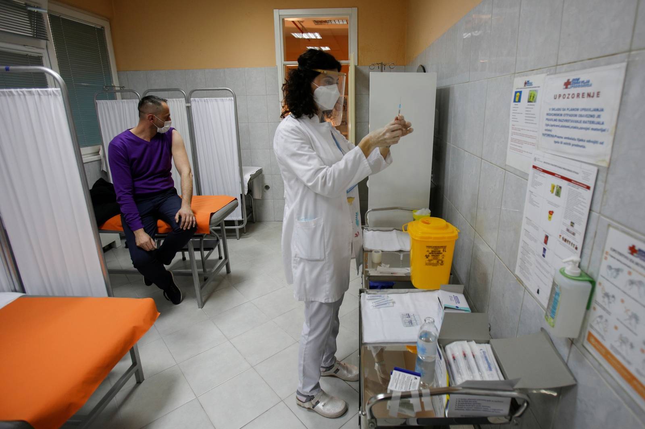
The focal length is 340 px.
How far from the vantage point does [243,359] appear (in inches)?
80.3

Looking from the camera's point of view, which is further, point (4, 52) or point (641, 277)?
point (4, 52)

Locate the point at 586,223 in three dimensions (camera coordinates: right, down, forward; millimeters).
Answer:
(590, 19, 767)

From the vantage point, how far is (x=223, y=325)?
237cm

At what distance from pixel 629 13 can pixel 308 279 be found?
123cm

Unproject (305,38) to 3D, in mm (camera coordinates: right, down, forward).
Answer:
(-387, -4075, 7922)

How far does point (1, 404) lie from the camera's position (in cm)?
110

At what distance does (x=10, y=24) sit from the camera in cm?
289

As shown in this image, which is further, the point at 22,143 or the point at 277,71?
the point at 277,71

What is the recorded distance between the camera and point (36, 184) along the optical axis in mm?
1675

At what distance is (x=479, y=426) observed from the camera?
1.09 meters

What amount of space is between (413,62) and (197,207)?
2.41 m

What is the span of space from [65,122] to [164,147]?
98 cm

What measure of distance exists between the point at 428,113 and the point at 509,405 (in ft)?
5.37

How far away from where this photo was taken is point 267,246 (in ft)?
12.1

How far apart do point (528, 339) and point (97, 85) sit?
15.2ft

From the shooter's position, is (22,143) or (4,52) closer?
(22,143)

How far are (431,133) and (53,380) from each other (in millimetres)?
2122

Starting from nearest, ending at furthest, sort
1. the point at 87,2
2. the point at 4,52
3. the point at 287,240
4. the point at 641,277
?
the point at 641,277 < the point at 287,240 < the point at 4,52 < the point at 87,2

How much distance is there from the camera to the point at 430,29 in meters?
2.53

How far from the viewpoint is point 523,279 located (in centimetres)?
105

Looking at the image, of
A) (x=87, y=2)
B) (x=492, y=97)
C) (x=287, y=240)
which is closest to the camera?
(x=492, y=97)

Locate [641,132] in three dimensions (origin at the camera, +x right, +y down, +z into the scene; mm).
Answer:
(573, -148, 615)
